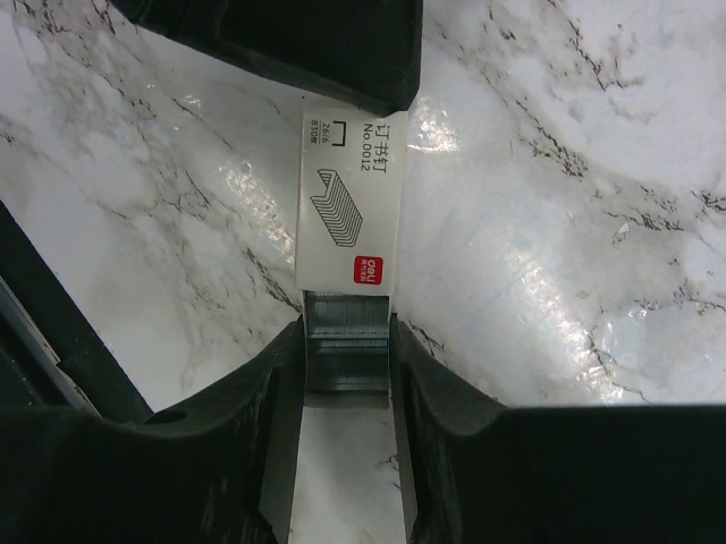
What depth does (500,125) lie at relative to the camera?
140mm

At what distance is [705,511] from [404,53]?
11.0 cm

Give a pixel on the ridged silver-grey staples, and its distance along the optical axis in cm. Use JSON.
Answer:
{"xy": [346, 346], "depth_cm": 14.5}

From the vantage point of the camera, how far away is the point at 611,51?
0.13 meters

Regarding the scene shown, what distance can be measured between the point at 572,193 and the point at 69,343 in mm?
188

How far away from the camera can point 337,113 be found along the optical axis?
0.13 meters

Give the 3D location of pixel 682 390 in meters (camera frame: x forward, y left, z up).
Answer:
(0.148, -0.106, -0.039)

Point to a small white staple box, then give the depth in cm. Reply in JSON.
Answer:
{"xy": [349, 198], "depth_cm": 13.1}

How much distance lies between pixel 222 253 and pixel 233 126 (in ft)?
0.14

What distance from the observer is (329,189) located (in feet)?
0.43

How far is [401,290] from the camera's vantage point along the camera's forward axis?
0.495 ft

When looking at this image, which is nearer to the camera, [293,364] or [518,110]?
[293,364]

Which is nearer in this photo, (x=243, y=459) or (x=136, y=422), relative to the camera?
(x=243, y=459)

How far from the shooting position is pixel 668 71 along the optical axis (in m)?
0.13

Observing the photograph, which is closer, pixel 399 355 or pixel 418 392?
pixel 418 392

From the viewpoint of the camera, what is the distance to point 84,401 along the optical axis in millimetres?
172

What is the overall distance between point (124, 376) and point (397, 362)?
115 millimetres

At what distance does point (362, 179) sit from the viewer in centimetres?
12.9

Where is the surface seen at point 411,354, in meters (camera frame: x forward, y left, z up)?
(0.110, -0.011, -0.020)
